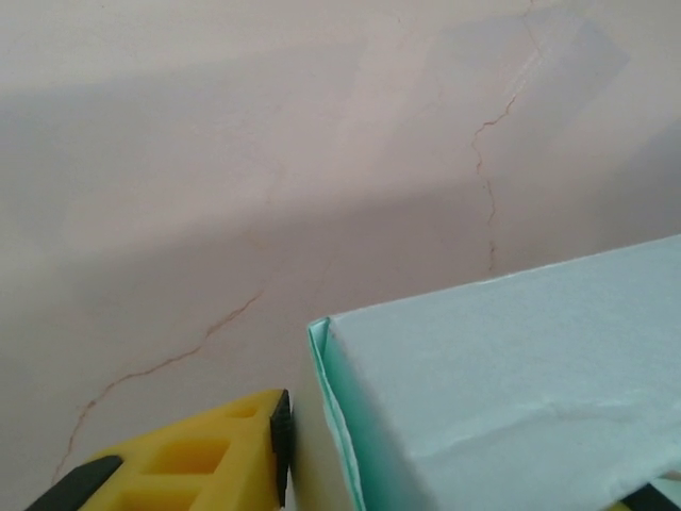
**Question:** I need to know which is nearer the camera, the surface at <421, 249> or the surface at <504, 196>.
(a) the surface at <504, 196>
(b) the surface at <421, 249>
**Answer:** b

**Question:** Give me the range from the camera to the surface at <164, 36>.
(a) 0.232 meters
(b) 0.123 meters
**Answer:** a

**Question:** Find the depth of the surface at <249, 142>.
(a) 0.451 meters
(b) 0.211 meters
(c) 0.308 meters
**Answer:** b

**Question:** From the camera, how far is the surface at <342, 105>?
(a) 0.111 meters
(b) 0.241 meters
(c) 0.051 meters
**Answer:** b

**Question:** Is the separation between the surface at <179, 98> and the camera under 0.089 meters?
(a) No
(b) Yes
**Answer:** a

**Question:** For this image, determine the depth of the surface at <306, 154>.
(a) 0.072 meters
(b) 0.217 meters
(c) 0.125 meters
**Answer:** b

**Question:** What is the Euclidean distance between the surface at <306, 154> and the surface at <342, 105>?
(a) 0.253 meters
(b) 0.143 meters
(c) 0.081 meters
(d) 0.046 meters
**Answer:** d

